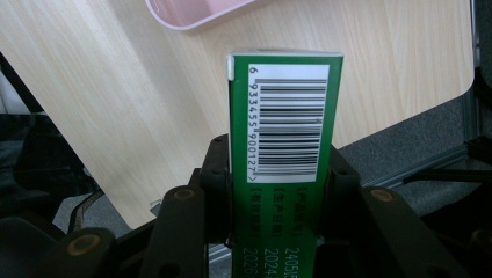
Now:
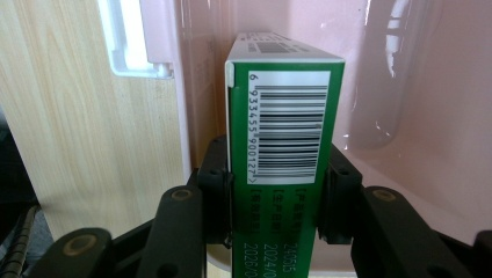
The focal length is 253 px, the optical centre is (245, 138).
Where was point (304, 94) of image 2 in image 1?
moved
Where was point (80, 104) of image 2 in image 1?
[71, 50]
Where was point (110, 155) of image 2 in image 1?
[106, 82]
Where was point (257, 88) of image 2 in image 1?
moved
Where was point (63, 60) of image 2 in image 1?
[48, 20]
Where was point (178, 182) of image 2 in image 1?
[160, 83]
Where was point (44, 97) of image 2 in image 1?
[45, 55]
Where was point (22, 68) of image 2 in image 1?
[23, 38]
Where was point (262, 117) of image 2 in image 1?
moved
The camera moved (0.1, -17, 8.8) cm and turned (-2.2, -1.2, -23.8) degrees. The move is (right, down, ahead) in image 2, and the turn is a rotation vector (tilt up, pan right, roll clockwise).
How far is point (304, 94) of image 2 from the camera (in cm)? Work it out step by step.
Match in image 1: it moved, so can't triangulate
Estimated depth ≈ 6.6 cm
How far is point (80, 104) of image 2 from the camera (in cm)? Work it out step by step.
Match in image 1: (71, 50)
Lens distortion: small
Corrected for the turn = (71, 50) rotated by (2.2, 1.2, 23.8) degrees = (128, -22)
Shift in y = -22 − 104 = -126 px
Pixels from centre = -22 − 138 = -160 px
Depth = (focal length × move down − pixels from centre × move ahead) ÷ shift = (253 × (-17) − (-160) × 8.8) ÷ (-126) = (-4301 − (-1408)) ÷ (-126) = -2893 ÷ (-126) = 23.0 cm
